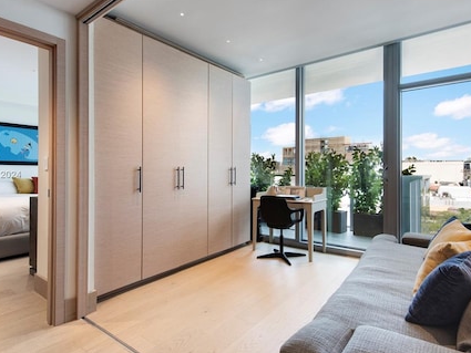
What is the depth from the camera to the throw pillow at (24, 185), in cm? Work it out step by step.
Edge pixels: (13, 185), (33, 185)
Actual span across the view: about 36.4 cm
Span in pixels = 33 - 13 = 20 px
Focal length: about 290 px
Depth = focal length * actual span / span in pixels = 290 * 36.4 / 20 = 527.8 cm
